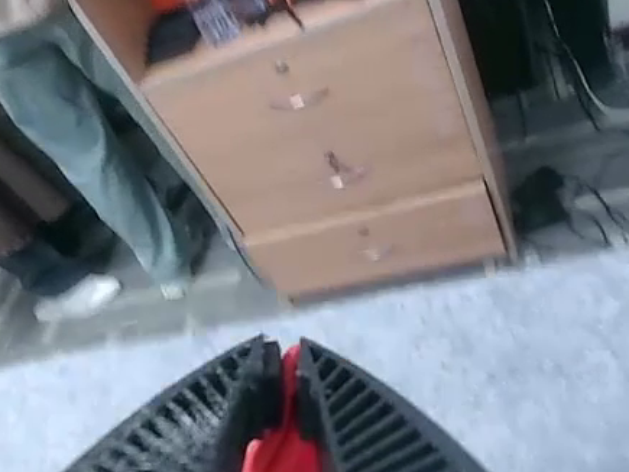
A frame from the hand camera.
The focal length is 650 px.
sensor-to-surface at (x=311, y=262) distance:
1.33 meters.
distant one of the surface at (x=167, y=317), the surface at (x=596, y=107):
The surface at (x=167, y=317).
z offset the surface at (x=149, y=320) from the surface at (x=457, y=219):
0.31 meters.
line length the surface at (x=167, y=317) to the surface at (x=311, y=262):
0.40 meters.
3D dist the surface at (x=362, y=129) to the surface at (x=149, y=320):
0.74 meters.
depth to the surface at (x=255, y=329):
0.42 meters.
